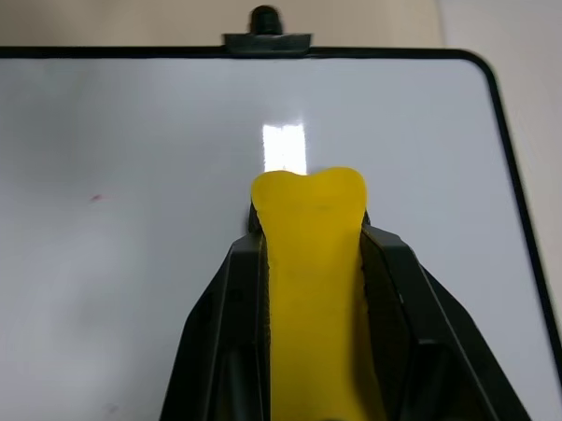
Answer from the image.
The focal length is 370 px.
distance from camera to the eraser @ (309, 294) (centimeters)? 8.9 cm
distance from camera to the spot at pixel (319, 175) (centimeters)? 10.7 cm
distance from camera to the spot at pixel (244, 137) (centimeters)? 11.3 cm
distance from camera to the spot at pixel (358, 190) (centimeters)? 10.5 cm
distance from camera to the spot at pixel (106, 367) (centimeters)? 9.1 cm
